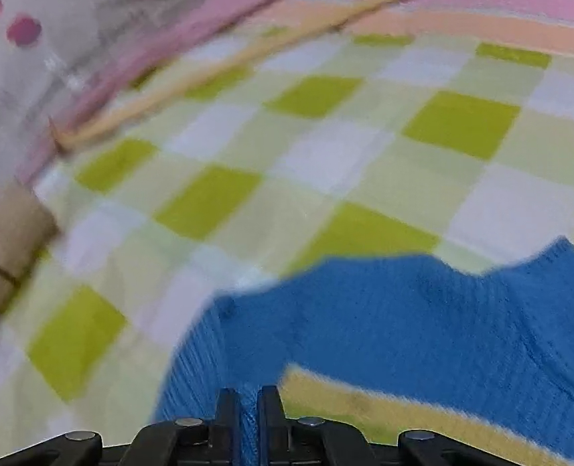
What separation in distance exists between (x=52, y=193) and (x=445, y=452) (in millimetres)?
360

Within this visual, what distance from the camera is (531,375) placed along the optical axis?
156mm

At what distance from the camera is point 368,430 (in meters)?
0.17

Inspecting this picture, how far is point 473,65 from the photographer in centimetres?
31.2

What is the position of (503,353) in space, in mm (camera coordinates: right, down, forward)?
(78, 41, 165)

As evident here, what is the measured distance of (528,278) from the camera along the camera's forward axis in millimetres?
179

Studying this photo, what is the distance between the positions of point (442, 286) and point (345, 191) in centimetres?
8.7

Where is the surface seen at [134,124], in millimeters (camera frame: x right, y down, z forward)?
(-124, -91, 394)

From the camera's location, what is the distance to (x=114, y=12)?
43.8 cm

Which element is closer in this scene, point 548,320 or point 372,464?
point 372,464

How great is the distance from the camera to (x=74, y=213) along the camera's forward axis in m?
0.33

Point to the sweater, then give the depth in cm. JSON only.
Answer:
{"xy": [516, 365], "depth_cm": 16.0}

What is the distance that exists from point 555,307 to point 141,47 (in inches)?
17.15

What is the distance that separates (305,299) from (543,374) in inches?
3.90

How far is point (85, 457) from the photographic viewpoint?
72 mm

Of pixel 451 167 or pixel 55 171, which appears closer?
pixel 451 167

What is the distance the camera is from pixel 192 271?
0.26 m

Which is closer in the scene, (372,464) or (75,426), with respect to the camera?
(372,464)
